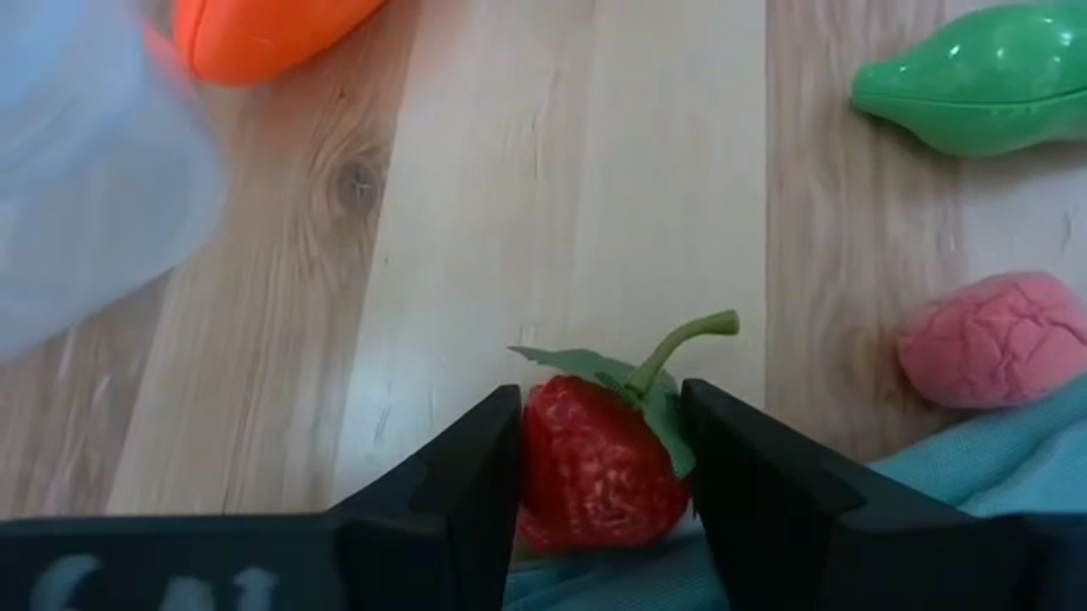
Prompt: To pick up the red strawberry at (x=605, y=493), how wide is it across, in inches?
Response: The real-world width of the red strawberry at (x=605, y=493) is close to 0.9 inches.

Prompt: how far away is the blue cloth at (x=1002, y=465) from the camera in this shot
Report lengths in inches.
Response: In this image, the depth of the blue cloth at (x=1002, y=465) is roughly 3.8 inches.

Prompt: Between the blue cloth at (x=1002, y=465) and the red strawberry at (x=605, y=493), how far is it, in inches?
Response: The direct distance between the red strawberry at (x=605, y=493) and the blue cloth at (x=1002, y=465) works out to 2.8 inches.

